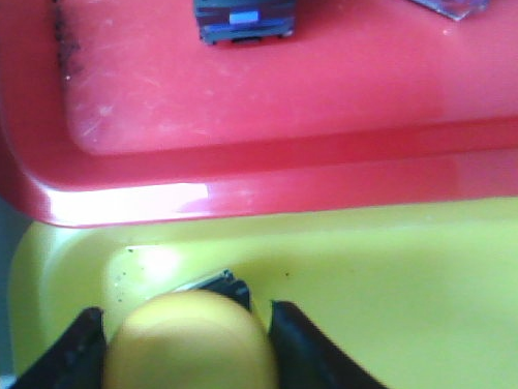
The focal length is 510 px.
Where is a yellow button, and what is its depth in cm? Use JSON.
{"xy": [191, 373], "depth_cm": 10.6}
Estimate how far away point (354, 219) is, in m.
0.178
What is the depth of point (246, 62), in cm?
17.9
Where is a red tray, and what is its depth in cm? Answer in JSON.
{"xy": [387, 105], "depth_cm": 17.4}
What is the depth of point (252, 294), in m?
0.188
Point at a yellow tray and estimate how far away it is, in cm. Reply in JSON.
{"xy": [412, 286], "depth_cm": 18.0}
